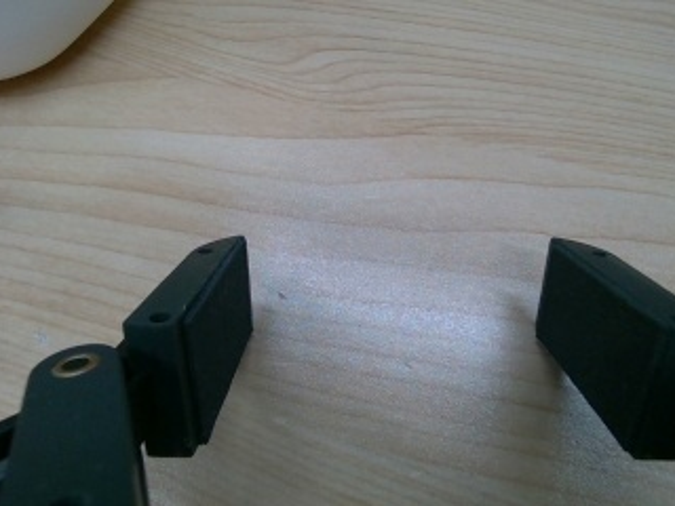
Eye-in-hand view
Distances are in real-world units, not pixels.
distance from the point at (490, 106) to the point at (589, 443)? Use a full sentence.
In the real scene, the point at (490, 106) and the point at (589, 443) are separated by 9.6 centimeters, point to point.
Distance, the point at (562, 163) to the point at (342, 433)? Use a full sentence.
distance from the point at (562, 163) to the point at (342, 433) is roughly 9.4 centimeters
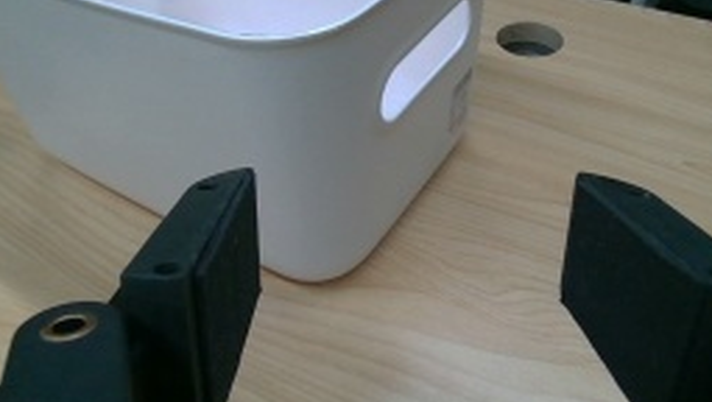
distance from the point at (593, 166) to the point at (305, 358)? Use a full sentence.
In the real scene, the point at (593, 166) and the point at (305, 358) are separated by 20.4 centimeters, point to point.
Distance, the point at (439, 57) to the point at (269, 163)? Use a full sentence.
distance from the point at (439, 57) to the point at (269, 163) is roughly 16.5 centimeters
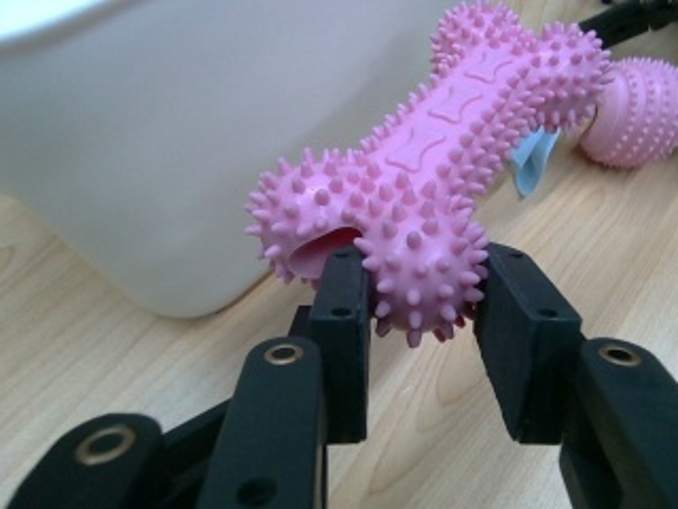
distance from the point at (628, 92) to the point at (653, 431)? Use a full sentence.
In the real scene, the point at (628, 92) and the point at (653, 431) are separated by 22.2 centimeters, point to point.
Distance, the point at (583, 268) to the point at (117, 96)? Use a full sentence.
distance from the point at (583, 268) to the point at (117, 96) is roughly 21.3 centimeters
